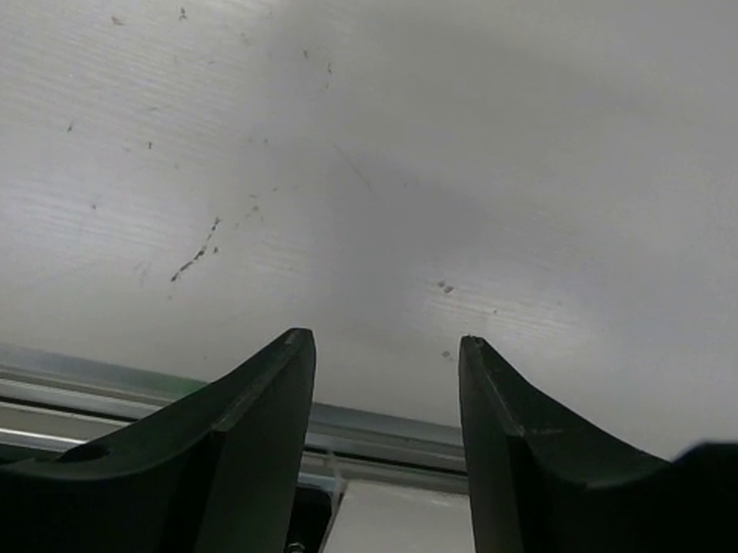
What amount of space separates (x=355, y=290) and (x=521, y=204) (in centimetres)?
9.4

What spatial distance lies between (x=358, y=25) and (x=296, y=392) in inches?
7.16

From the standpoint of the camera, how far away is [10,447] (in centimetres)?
31.4

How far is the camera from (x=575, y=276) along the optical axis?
0.319 meters

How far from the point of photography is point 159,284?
0.296 m

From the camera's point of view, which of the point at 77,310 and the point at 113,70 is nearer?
the point at 113,70

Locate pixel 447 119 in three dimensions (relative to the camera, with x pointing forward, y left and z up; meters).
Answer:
(0.279, -0.037, 0.073)

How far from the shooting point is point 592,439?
0.264 feet

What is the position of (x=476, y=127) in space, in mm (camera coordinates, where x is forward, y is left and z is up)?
(282, -51, 70)

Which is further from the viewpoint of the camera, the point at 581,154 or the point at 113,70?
the point at 581,154

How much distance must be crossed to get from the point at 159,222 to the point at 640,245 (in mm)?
244

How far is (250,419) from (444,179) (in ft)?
0.699

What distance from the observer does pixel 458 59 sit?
26.9cm

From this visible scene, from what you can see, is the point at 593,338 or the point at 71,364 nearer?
the point at 71,364

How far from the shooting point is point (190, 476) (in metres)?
0.072

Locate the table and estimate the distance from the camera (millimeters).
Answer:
(376, 133), 278 millimeters

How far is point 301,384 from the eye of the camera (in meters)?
0.140

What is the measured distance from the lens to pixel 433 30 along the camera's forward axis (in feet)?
0.862
